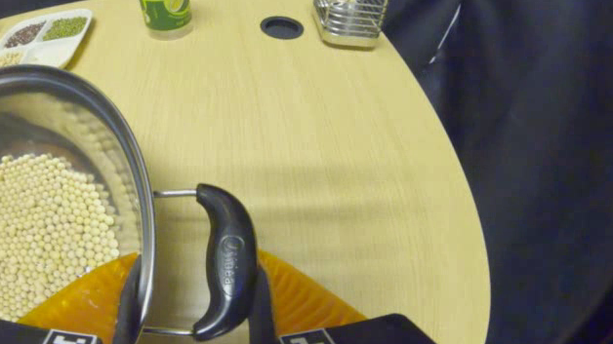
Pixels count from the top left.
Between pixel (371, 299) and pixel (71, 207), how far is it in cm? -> It comes to 23.7 cm.
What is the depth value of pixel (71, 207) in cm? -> Maybe 17.0 cm.
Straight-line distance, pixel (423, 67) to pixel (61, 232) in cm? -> 95.4 cm
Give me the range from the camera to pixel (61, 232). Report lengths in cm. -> Pixel (61, 232) sits about 16.1 cm away.
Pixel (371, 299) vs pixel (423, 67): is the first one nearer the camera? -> yes
